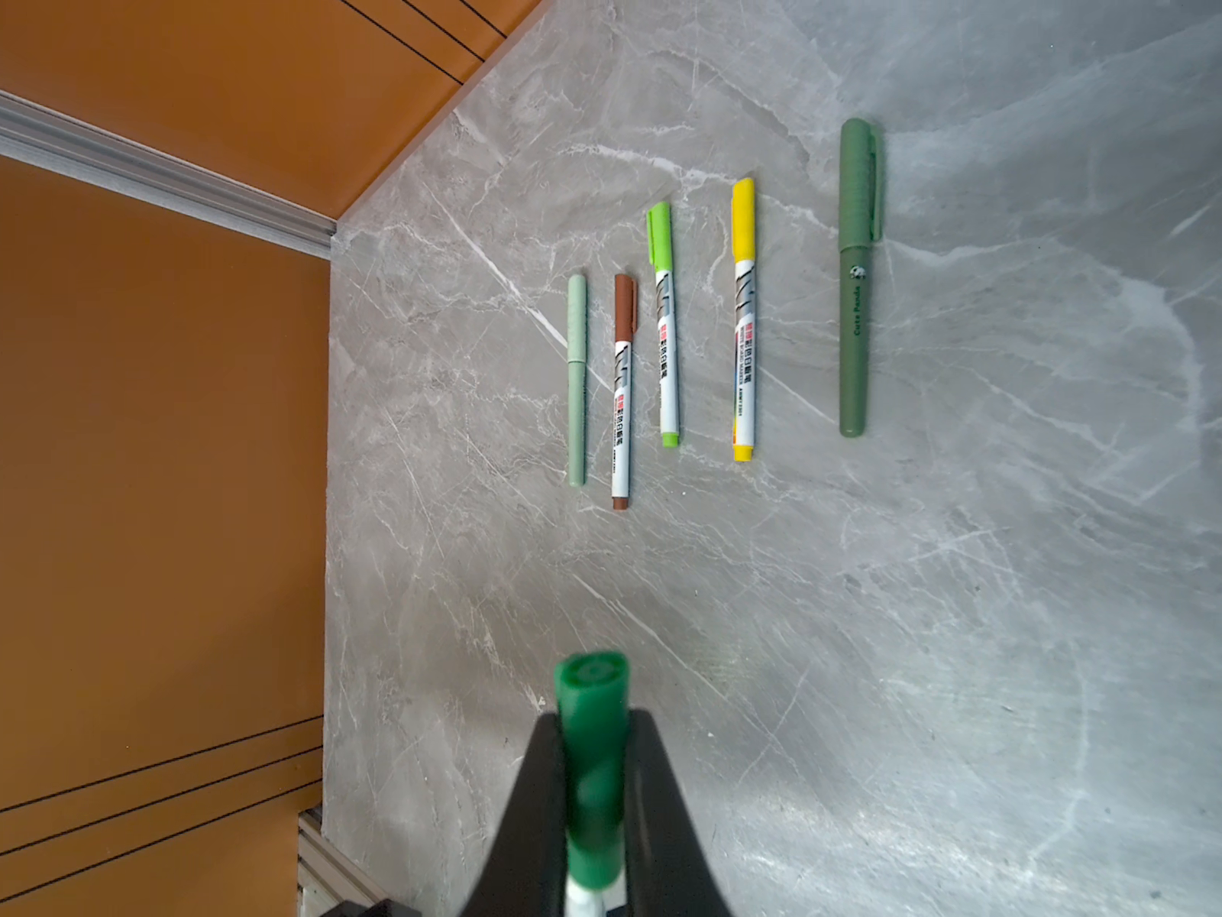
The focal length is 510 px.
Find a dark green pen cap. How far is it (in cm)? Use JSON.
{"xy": [861, 150], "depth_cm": 23.8}
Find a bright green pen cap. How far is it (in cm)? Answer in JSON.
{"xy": [657, 218], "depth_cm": 31.8}
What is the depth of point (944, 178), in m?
0.224
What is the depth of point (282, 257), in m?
0.698
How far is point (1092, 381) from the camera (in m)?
0.188
